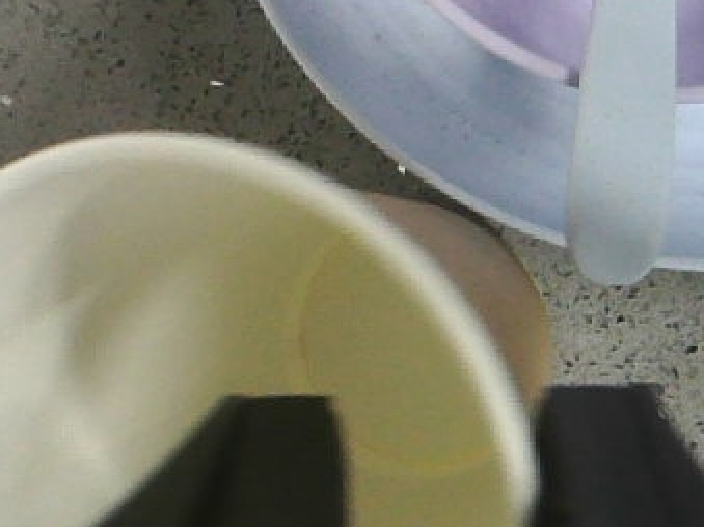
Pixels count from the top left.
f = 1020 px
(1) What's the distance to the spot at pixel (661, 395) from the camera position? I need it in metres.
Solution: approximately 0.236 metres
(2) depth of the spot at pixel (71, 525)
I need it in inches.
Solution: approximately 6.5 inches
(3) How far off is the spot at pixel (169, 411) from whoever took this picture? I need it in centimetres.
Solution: approximately 18.2 centimetres
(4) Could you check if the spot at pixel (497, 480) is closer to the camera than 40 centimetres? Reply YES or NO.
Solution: YES
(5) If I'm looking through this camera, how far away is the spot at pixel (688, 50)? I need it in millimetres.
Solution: approximately 198 millimetres
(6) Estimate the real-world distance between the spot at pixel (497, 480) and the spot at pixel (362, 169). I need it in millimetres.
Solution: approximately 104 millimetres
